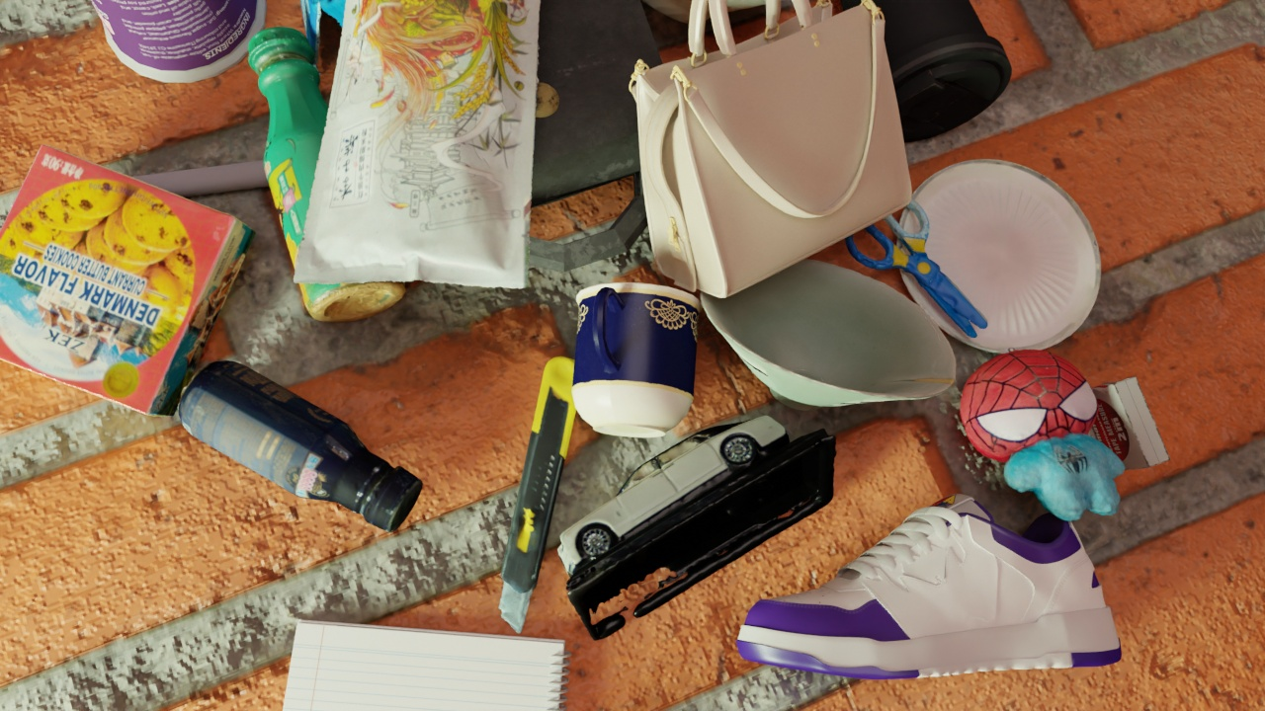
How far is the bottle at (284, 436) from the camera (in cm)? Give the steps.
Opposite edges: (188, 382), (412, 508)
Real size across the line of sight ≈ 16.8 cm
Size in pixels = √((412 - 188)² + (508 - 382)²) = 257 px
Focal length ≈ 910 px
Depth = focal length · real size / size in pixels = 910 · 16.8 / 257 = 59.5 cm
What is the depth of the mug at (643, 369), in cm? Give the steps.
Opposite edges: (637, 283), (637, 438)
Real size across the line of sight ≈ 10.2 cm
Size in pixels = 438 - 283 = 155 px
Depth = focal length · real size / size in pixels = 910 · 10.2 / 155 = 59.9 cm
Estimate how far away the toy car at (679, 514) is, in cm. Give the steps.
Opposite edges: (567, 596), (832, 435)
Real size across the line of sight ≈ 20.3 cm
Size in pixels = √((832 - 567)² + (596 - 435)²) = 310 px
Depth = focal length · real size / size in pixels = 910 · 20.3 / 310 = 59.6 cm
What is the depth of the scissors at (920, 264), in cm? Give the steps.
Opposite edges: (905, 208), (977, 336)
Real size across the line of sight ≈ 10.7 cm
Size in pixels = √((977 - 905)² + (336 - 208)²) = 147 px
Depth = focal length · real size / size in pixels = 910 · 10.7 / 147 = 66.2 cm
